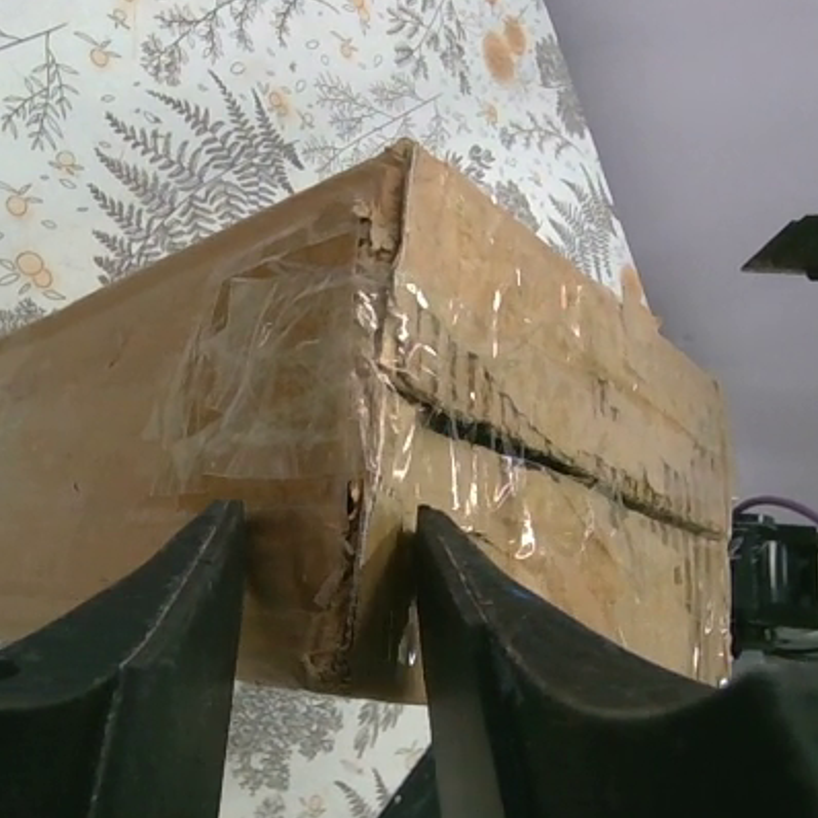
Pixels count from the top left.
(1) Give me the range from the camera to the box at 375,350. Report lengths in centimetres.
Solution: Looks like 14.0 centimeters.
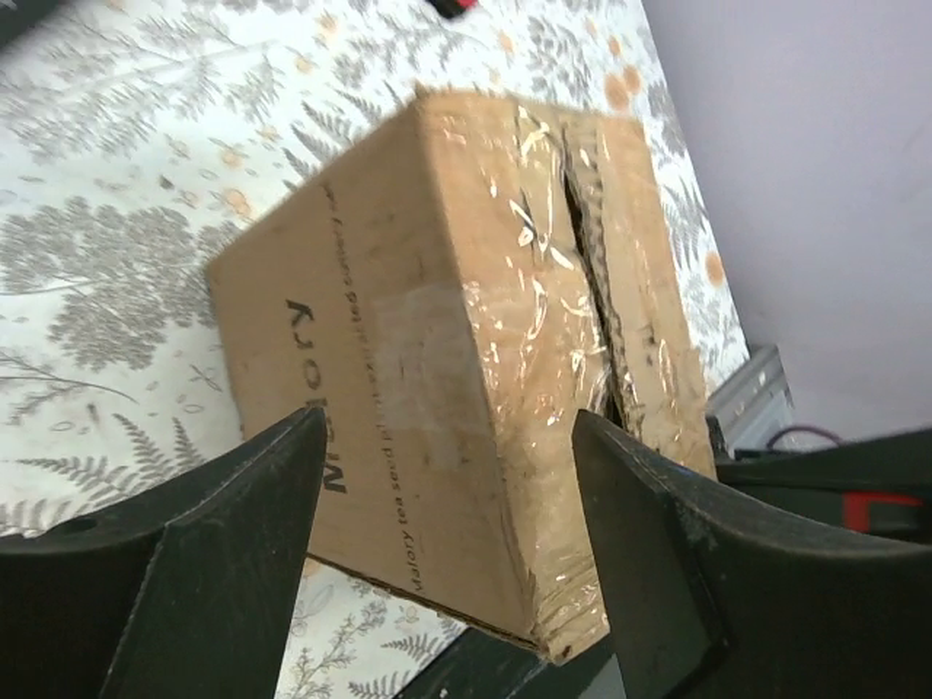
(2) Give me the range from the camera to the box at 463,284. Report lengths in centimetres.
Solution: Looks like 15.3 centimeters.
